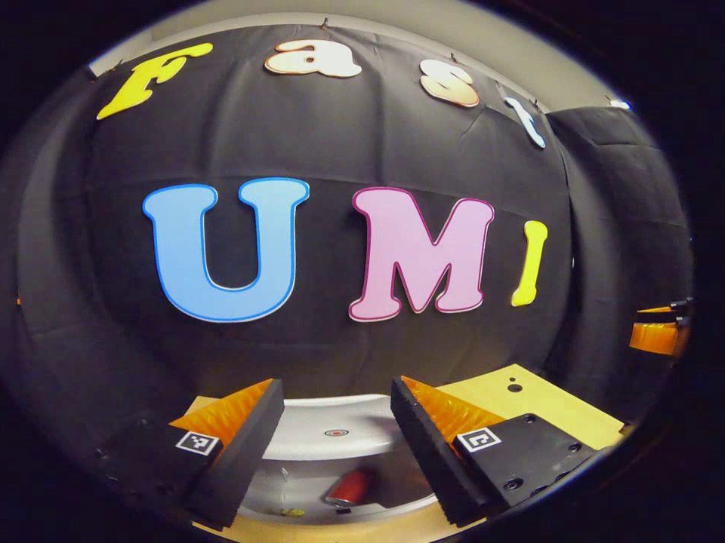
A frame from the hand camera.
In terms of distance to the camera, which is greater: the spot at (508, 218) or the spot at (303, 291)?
spot at (508, 218)
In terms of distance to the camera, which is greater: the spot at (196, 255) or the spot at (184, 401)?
spot at (184, 401)
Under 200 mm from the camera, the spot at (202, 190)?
Nope.
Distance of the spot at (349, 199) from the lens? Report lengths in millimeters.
441
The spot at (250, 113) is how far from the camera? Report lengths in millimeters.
340
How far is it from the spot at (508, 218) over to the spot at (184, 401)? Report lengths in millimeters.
1073
